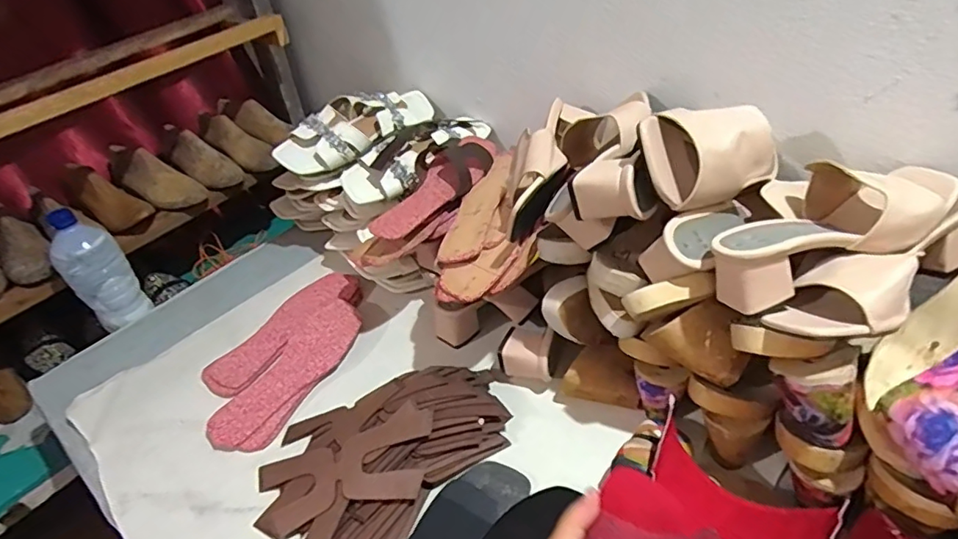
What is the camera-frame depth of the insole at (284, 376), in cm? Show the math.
Edges: (358, 310), (220, 450)
Real span across the view ≈ 25.8 cm
Span in pixels = sqrt((358 - 220)^2 + (450 - 310)^2) = 197 px
Focal length ≈ 550 px
Distance = focal length * real span / span in pixels = 550 * 25.8 / 197 = 72.0 cm
